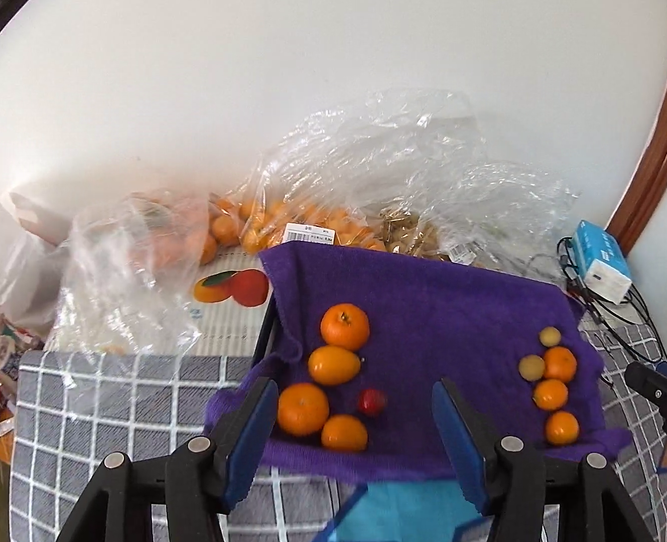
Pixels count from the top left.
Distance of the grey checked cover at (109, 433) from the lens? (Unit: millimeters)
185 mm.
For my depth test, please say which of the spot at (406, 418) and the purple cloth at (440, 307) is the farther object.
The purple cloth at (440, 307).
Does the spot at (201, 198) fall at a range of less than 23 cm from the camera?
No.
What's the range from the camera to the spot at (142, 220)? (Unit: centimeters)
27.8 cm.
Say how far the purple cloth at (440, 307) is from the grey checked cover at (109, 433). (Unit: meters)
0.345 m.
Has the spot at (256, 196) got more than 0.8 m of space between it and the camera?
No.
